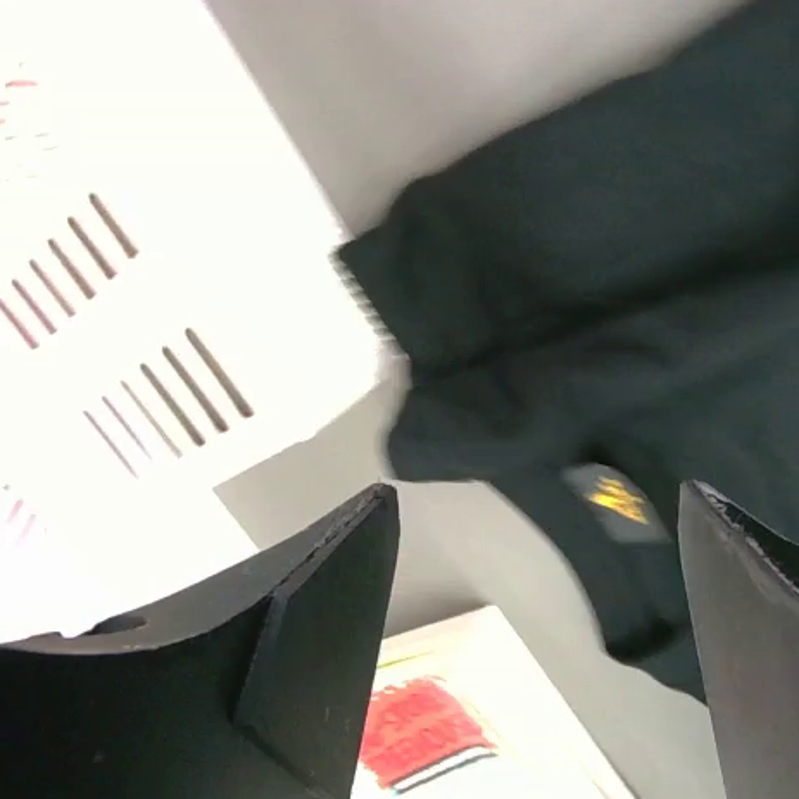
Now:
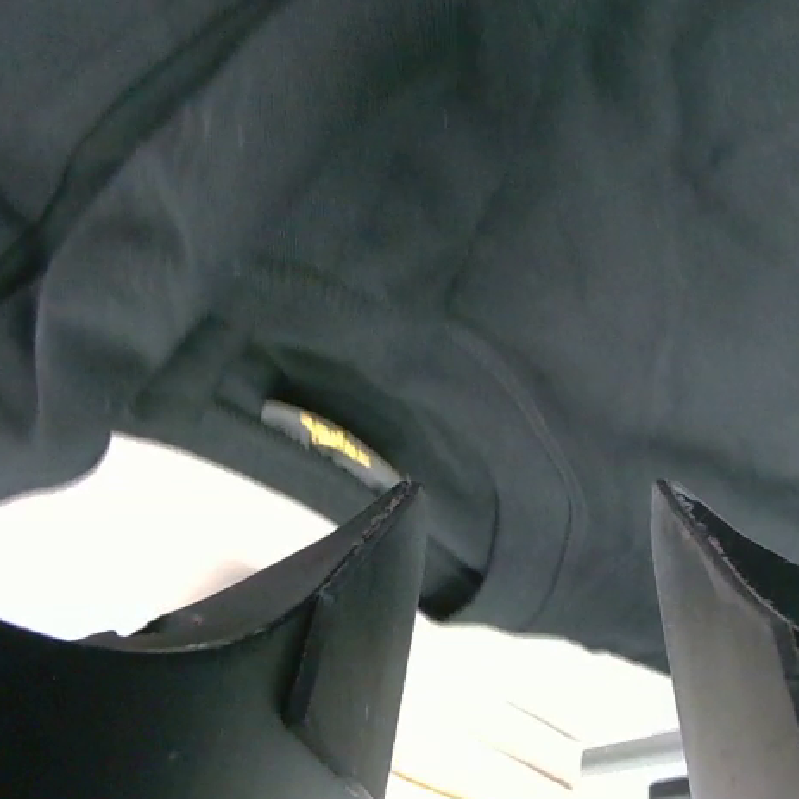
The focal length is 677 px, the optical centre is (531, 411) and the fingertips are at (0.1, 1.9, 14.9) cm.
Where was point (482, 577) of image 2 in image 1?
[672, 629]
